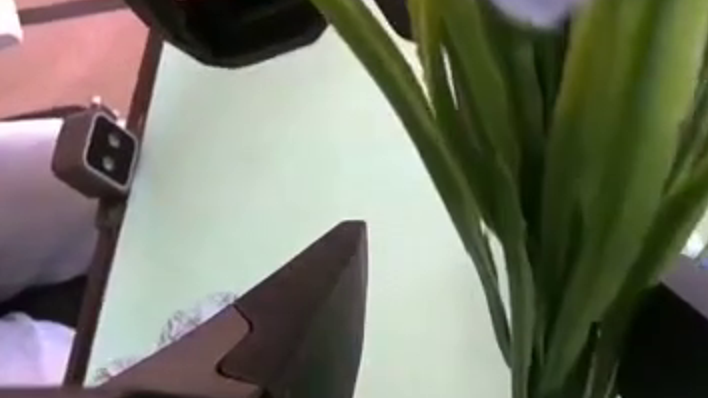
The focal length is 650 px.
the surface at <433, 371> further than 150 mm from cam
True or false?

True

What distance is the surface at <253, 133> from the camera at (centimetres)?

46.6 cm

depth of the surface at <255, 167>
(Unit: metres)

0.453 m

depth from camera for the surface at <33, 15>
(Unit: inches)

79.9 in

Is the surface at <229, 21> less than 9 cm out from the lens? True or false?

False

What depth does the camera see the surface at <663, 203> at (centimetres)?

7.2 cm

